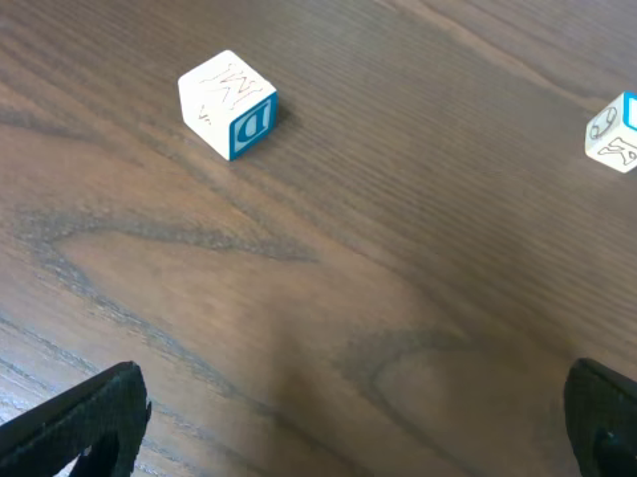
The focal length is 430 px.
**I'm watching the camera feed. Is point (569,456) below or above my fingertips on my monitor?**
Below.

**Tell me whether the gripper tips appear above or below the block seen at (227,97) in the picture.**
Below.

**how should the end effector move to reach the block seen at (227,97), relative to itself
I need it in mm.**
Left: 50 mm, up: 50 mm and forward: 112 mm.

